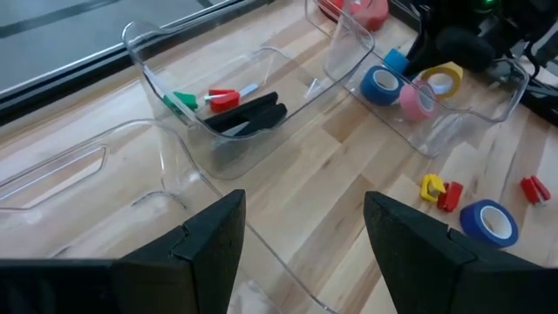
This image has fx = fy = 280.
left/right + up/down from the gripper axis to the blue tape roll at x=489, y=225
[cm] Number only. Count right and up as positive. [26.1, -15.0]
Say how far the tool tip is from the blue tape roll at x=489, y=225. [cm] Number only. 37.2
